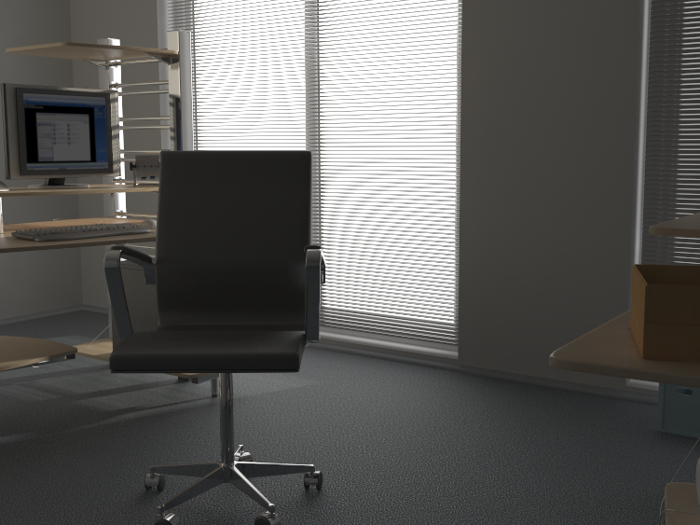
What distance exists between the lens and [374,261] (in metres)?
4.39

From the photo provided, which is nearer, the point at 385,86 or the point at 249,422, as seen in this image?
the point at 249,422

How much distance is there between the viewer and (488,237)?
3779 millimetres

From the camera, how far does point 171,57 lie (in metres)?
3.62

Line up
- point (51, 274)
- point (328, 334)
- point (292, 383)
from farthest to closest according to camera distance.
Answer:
point (51, 274)
point (328, 334)
point (292, 383)

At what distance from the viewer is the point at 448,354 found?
404cm

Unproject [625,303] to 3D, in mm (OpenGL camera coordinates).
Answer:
(1160, -173, -3451)

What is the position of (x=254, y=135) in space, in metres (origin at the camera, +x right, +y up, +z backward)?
(-0.53, 0.71, -4.60)

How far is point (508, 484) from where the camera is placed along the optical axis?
2.61m

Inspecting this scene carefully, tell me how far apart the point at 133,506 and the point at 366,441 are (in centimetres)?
88

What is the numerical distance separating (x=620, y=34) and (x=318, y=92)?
1.61 m

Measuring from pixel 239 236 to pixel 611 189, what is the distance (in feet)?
5.52

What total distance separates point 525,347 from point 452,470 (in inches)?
45.3

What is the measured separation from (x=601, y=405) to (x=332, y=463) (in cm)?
126

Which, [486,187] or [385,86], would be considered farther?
[385,86]

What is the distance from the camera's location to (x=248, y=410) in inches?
133

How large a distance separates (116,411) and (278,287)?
3.88 ft

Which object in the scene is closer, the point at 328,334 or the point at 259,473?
the point at 259,473

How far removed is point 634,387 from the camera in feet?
11.4

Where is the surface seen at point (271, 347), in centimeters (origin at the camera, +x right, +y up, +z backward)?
(-20, -22, -215)

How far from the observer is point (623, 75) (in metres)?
3.35

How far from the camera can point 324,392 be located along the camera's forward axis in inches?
142

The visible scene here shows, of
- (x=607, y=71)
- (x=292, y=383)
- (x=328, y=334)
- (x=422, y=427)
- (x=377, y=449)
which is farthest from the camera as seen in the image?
(x=328, y=334)
